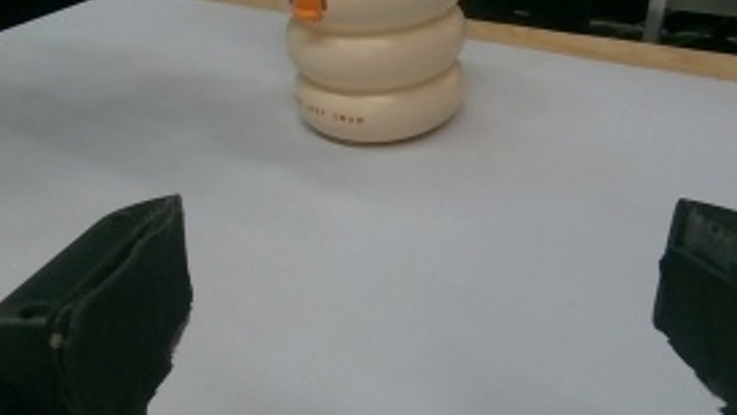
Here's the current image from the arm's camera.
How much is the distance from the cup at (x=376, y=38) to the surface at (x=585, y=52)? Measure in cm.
Approximately 24.9 cm.
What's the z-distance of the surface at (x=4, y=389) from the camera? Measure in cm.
Maybe 6.3 cm.
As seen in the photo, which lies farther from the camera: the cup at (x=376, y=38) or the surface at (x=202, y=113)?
Probably the surface at (x=202, y=113).
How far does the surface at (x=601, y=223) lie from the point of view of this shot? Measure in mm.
The surface at (x=601, y=223) sits about 264 mm away.
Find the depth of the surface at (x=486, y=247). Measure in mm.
Around 256 mm.
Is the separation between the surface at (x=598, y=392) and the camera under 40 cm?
yes
